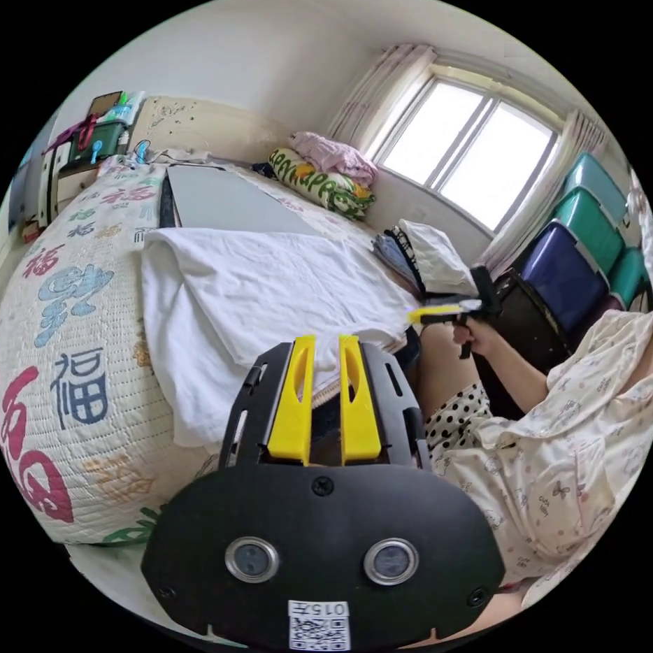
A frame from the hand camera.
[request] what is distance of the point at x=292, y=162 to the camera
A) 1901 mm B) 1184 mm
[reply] A) 1901 mm
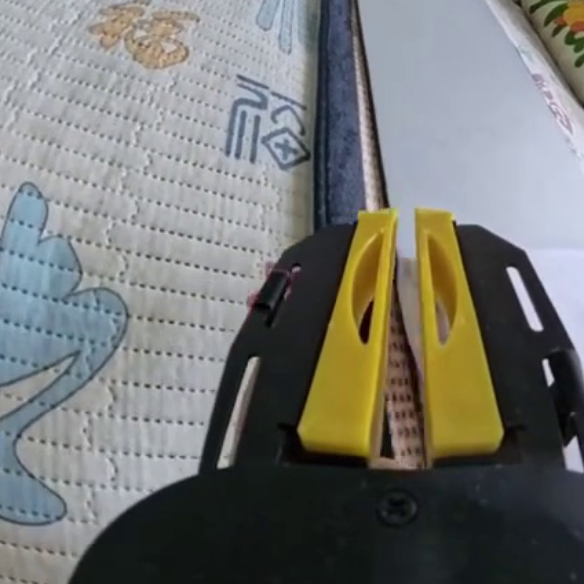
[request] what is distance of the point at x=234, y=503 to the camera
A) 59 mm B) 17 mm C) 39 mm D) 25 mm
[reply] A) 59 mm
